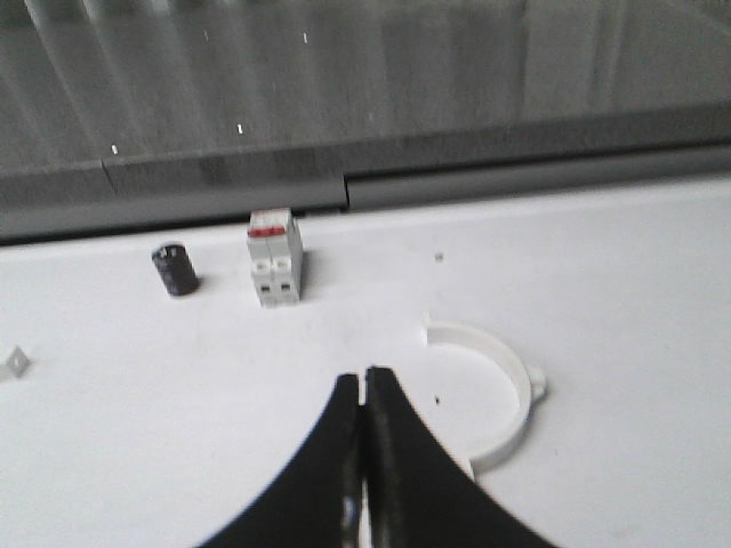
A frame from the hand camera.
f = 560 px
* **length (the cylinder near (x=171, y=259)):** 5.1 cm
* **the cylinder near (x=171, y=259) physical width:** 2.7 cm
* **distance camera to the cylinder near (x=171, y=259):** 49.6 cm
